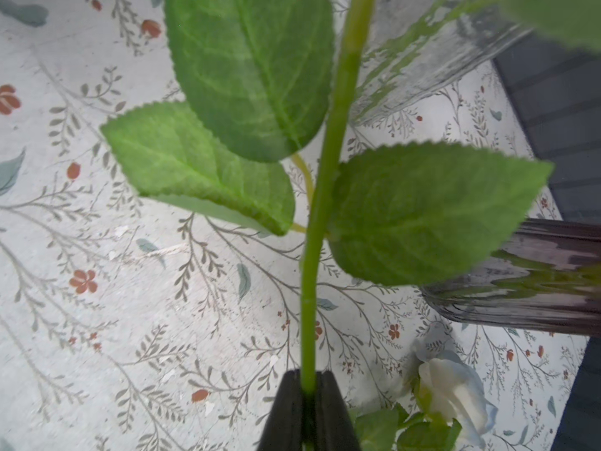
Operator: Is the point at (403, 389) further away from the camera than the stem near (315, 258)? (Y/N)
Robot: Y.
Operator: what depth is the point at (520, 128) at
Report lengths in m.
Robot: 0.397 meters.
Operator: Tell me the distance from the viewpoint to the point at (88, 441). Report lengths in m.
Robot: 0.174 meters.
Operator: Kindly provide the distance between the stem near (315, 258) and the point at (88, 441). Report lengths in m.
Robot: 0.200 meters.
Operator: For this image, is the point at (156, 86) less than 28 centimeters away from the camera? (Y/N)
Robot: Y.
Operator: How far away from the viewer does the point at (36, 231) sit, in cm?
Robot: 16.8 centimeters.
